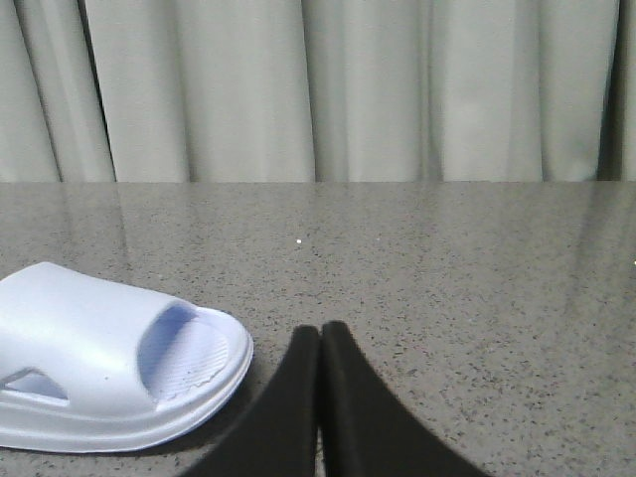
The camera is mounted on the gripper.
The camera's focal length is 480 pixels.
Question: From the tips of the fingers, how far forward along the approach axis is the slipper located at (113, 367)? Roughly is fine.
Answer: Approximately 3 in.

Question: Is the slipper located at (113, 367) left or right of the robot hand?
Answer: Left.

